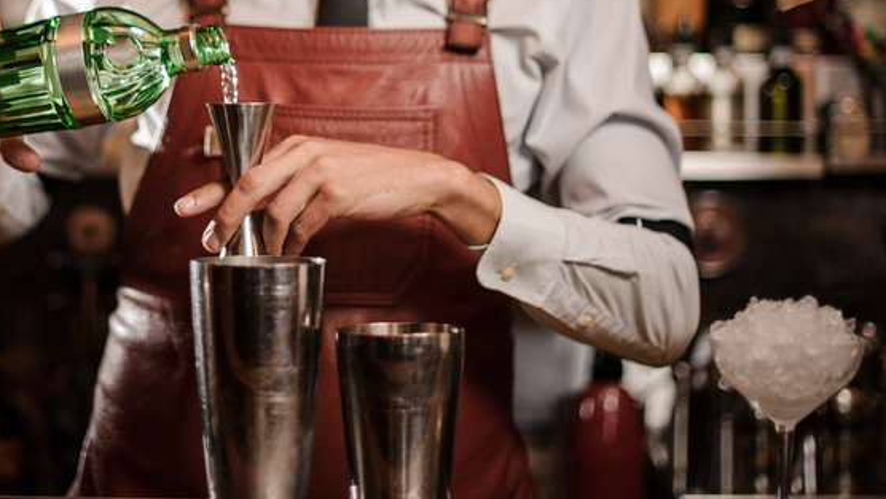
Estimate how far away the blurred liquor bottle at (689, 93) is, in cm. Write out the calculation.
Edges: (672, 35), (706, 146)
Actual size: about 21.3 cm
Apparent size = sqrt((706 - 672)^2 + (146 - 35)^2) = 116 px
Focal length: about 1250 px
Depth = focal length * actual size / apparent size = 1250 * 21.3 / 116 = 229.5 cm
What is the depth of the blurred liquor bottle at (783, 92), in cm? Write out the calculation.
Edges: (780, 43), (780, 152)
Actual size: about 19.7 cm
Apparent size = 152 - 43 = 109 px
Depth = focal length * actual size / apparent size = 1250 * 19.7 / 109 = 225.9 cm
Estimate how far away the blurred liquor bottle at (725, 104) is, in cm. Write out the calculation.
Edges: (725, 46), (725, 150)
Actual size: about 18.8 cm
Apparent size = 150 - 46 = 104 px
Depth = focal length * actual size / apparent size = 1250 * 18.8 / 104 = 226.0 cm
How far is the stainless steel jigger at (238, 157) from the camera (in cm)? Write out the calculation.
Edges: (241, 102), (241, 255)
Actual size: about 12.3 cm
Apparent size = 255 - 102 = 153 px
Depth = focal length * actual size / apparent size = 1250 * 12.3 / 153 = 100.5 cm
